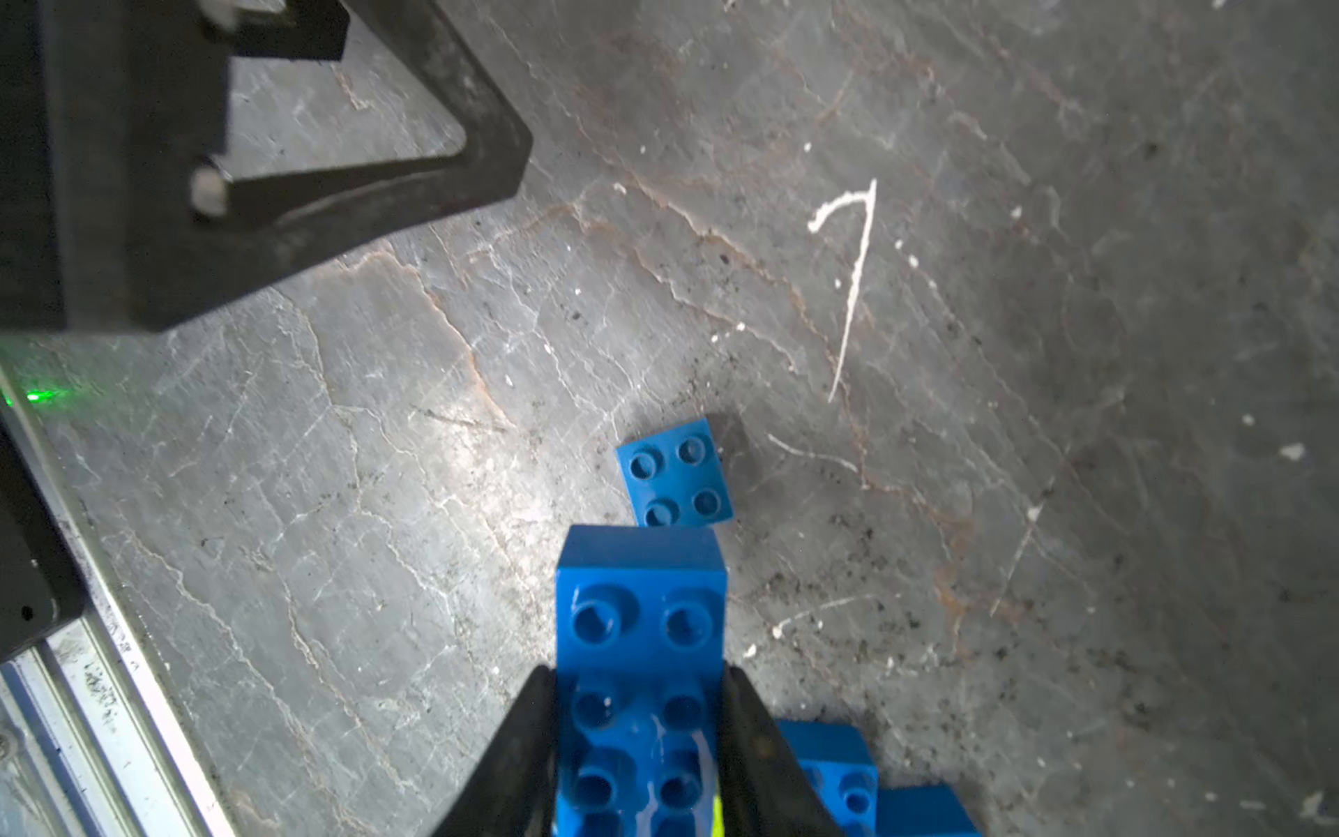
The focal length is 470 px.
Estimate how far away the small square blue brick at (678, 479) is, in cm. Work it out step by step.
Real span ~ 3.1 cm
Endpoints: (629, 495), (721, 466)
Apparent span = sqrt((721 - 629)**2 + (495 - 466)**2) = 96 px
Distance = focal length * real span / apparent span = 470 * 3.1 / 96 = 15.2 cm
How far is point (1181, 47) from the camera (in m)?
0.145
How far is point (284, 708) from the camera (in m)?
0.194
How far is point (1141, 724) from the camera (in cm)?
15.9
